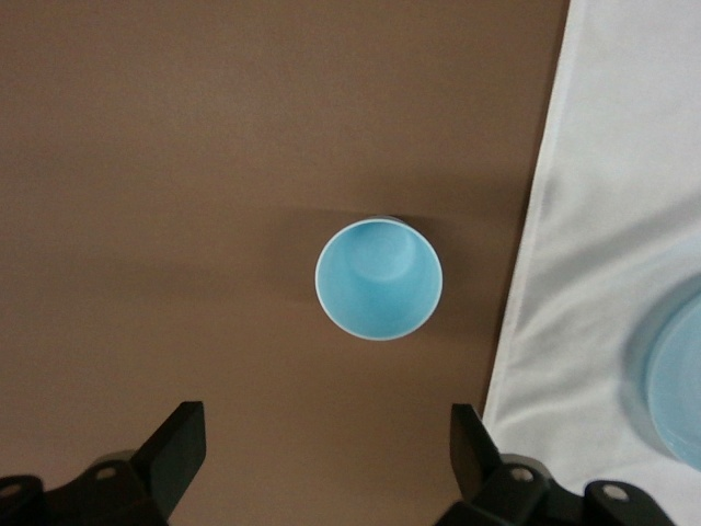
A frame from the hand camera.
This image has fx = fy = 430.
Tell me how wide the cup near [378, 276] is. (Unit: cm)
~9.1 centimetres
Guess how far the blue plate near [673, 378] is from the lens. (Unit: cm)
~33.9 centimetres
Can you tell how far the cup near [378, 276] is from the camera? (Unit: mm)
~337 millimetres
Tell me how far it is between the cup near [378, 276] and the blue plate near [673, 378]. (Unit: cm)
~25.1 centimetres
